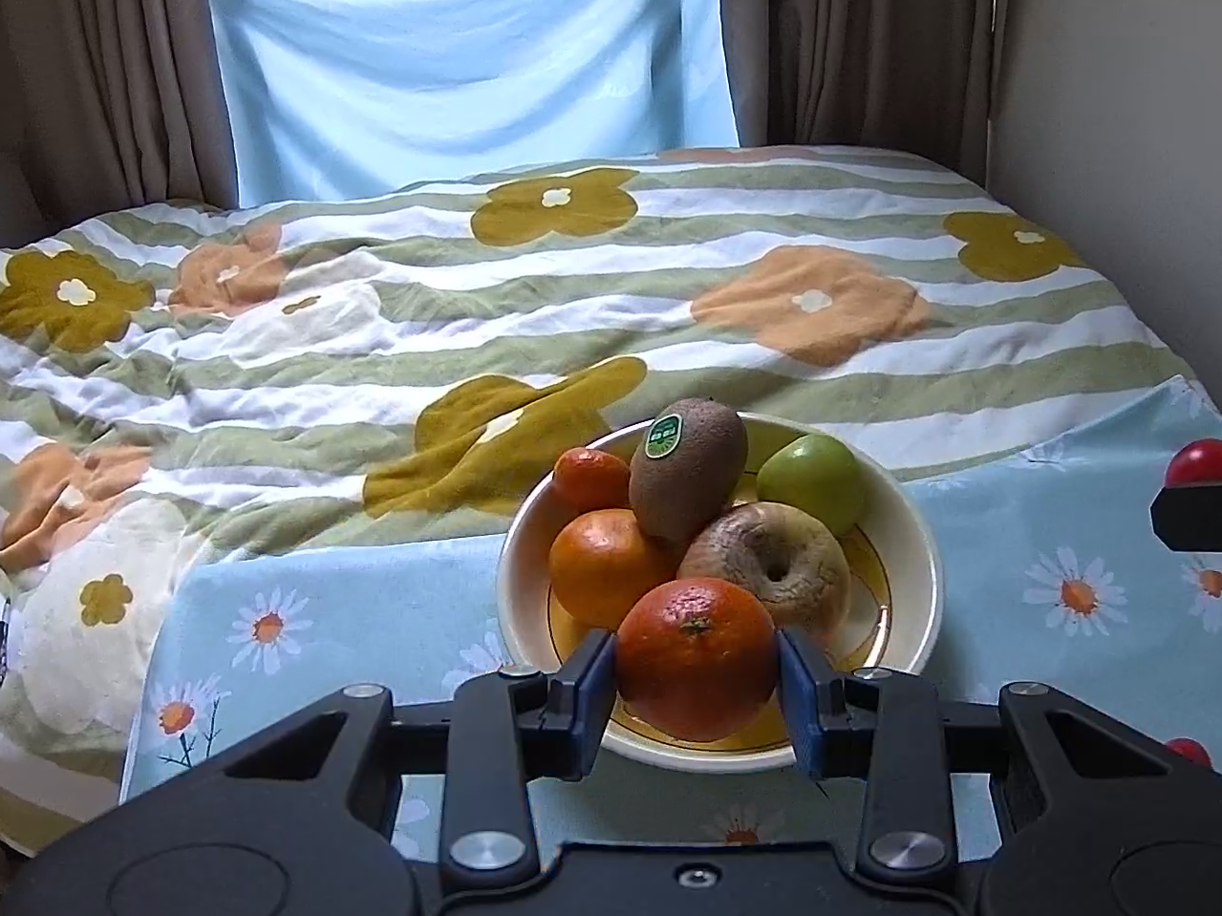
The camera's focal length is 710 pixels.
Suppose the picture is spun 180°: on which side of the red tomato located at column 1211, row 458 does the apple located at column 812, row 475 land, right or left?
Answer: Right
Dragging the apple to the left in the image: away from the centre or toward the centre?
Answer: Toward the centre
Does a tool sliding straight from the red tomato located at column 1211, row 458 to the kiwi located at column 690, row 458 move toward the image's right edge?
Answer: No
If a flash went off at the camera, which object would its light reach first, the kiwi or the red tomato located at column 1211, row 458?
Answer: The red tomato
